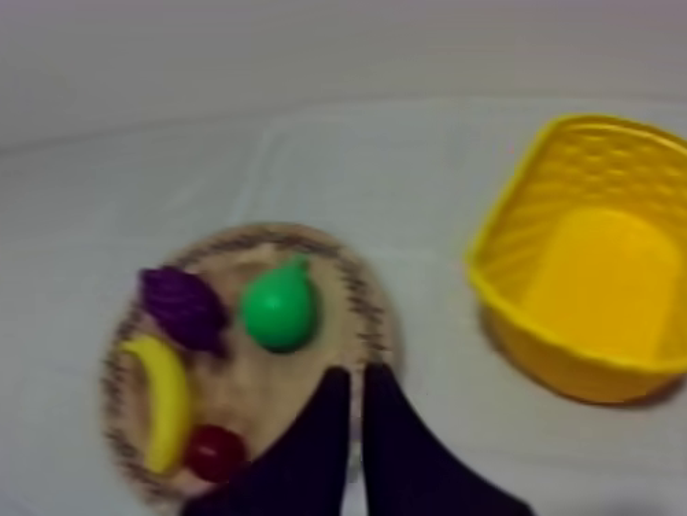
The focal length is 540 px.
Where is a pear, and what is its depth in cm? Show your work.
Position in the image: (276, 309)
Edges: (263, 272), (304, 345)
Span in the image = √((304 - 263)² + (345 - 272)²) = 84 px
Physical span ≈ 7.0 cm
Distance from the camera = focal length × physical span / span in the image = 540 × 7.0 / 84 = 45.0 cm
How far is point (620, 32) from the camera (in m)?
0.499
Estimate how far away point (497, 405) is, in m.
0.400
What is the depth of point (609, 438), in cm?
36.4
